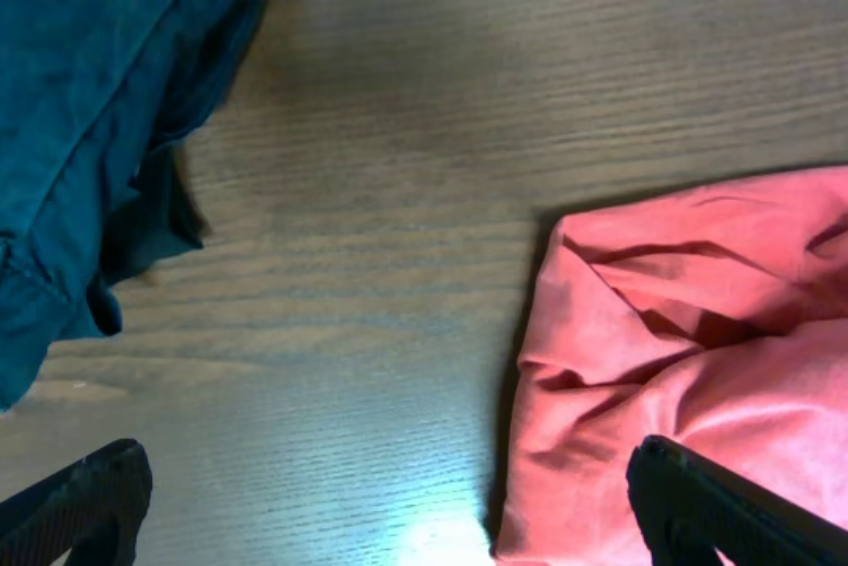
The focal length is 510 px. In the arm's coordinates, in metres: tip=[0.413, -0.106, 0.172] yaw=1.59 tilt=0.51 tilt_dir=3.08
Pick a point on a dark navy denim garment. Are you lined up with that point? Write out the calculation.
Dark navy denim garment: at (47, 91)
Spot straight below the gripper: (375, 362)
Offset right in the image ≈ -0.114 m
Offset up in the image ≈ 0.101 m
Image right, in the arm's axes = (cos(yaw), sin(yaw)) = (cos(1.59), sin(1.59)) = (-0.019, 1.000)
Image up, in the arm's axes = (-sin(yaw), cos(yaw)) = (-1.000, -0.019)
Move = offset right · image right + offset up · image up = -0.114 · (-0.019, 1.000) + 0.101 · (-1.000, -0.019) = (-0.099, -0.116) m
New position = tip + move = (0.413, -0.106) + (-0.099, -0.116) = (0.314, -0.222) m
Distance to move = √((-0.099)² + (-0.116)²) = 0.153 m
Lined up (within 0.02 m)? 0.153 ≥ 0.02, so no
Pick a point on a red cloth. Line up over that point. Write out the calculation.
Red cloth: at (707, 343)
Spot straight below the gripper: (375, 362)
Offset right in the image ≈ 0.182 m
Offset up in the image ≈ 0.012 m
Image right, in the arm's axes = (cos(yaw), sin(yaw)) = (cos(1.59), sin(1.59)) = (-0.019, 1.000)
Image up, in the arm's axes = (-sin(yaw), cos(yaw)) = (-1.000, -0.019)
Move = offset right · image right + offset up · image up = 0.182 · (-0.019, 1.000) + 0.012 · (-1.000, -0.019) = (-0.015, 0.182) m
New position = tip + move = (0.413, -0.106) + (-0.015, 0.182) = (0.398, 0.076) m
Distance to move = √((-0.015)² + 0.182²) = 0.183 m
Lined up to begin with (within 0.02 m)? 0.183 ≥ 0.02, so no
